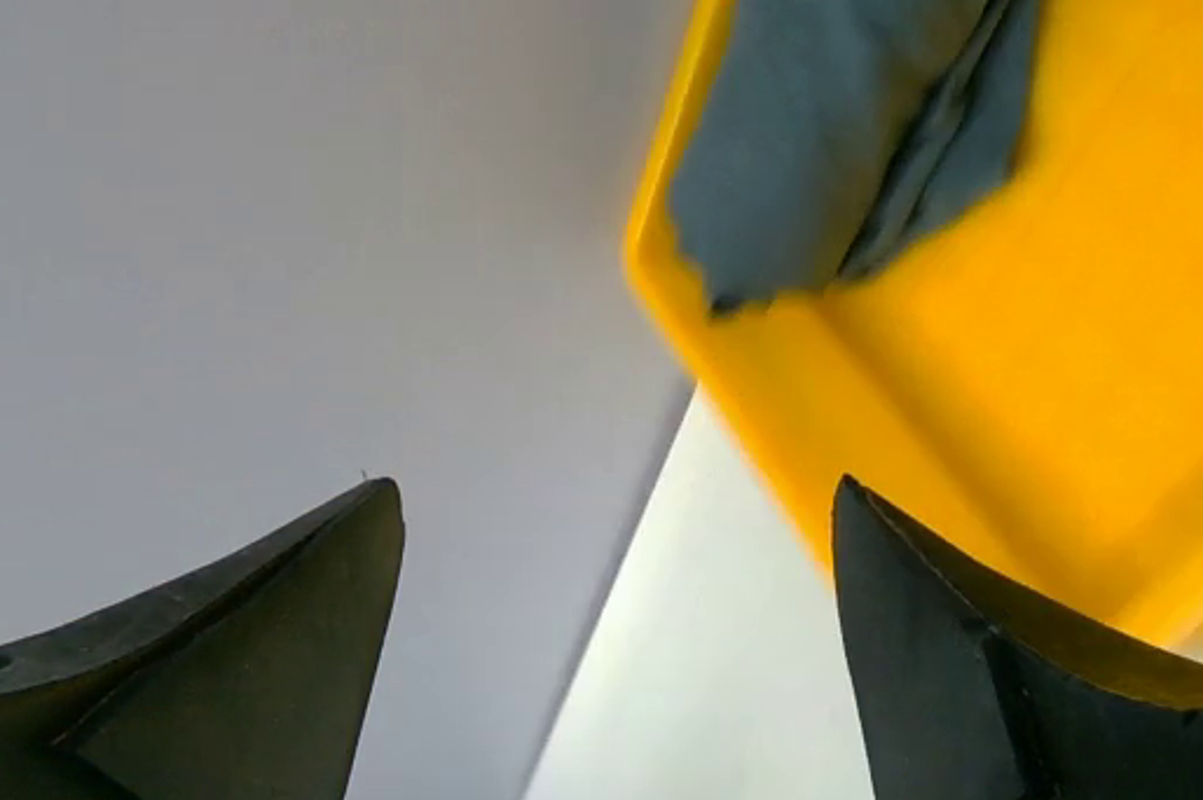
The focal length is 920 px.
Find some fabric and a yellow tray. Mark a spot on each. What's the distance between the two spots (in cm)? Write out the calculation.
Fabric: pixel (869, 94), depth ≈ 27.8 cm
Yellow tray: pixel (1108, 382), depth ≈ 26.8 cm
Difference in the image plane ≈ 11.0 cm
Depth difference = 27.8 - 26.8 = 1.0 cm
Distance = √(difference in the image plane² + depth difference²) = √(11.0² + 1.0²) = 11.0 cm
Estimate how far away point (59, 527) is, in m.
0.34
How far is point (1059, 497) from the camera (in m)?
0.29
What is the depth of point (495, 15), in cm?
27.6
